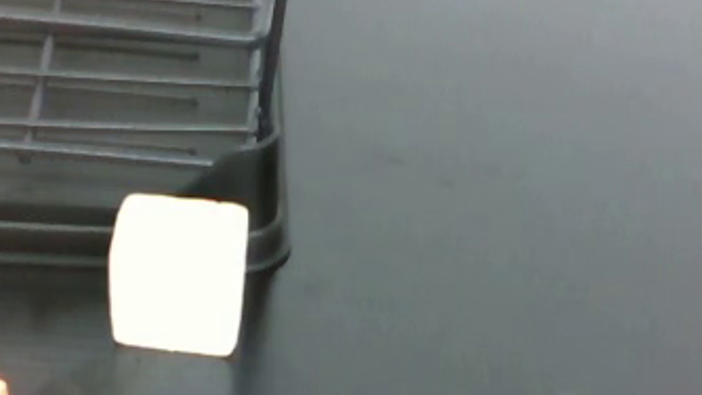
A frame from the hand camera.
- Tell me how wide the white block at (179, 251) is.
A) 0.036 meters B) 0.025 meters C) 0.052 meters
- A
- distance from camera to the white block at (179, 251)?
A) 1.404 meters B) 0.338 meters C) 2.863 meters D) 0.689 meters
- B
